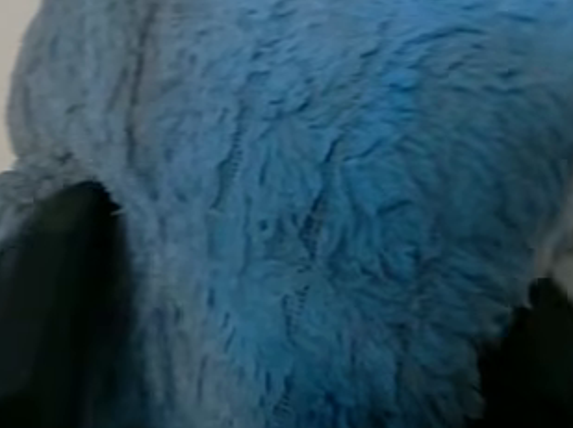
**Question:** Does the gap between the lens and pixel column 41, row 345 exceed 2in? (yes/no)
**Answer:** Yes.

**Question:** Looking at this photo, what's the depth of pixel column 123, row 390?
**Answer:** It's 3.8in away.

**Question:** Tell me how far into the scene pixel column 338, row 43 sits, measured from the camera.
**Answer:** It's about 3.3in away.

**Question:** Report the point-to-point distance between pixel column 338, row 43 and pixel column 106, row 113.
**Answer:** Looks like 1.4in.

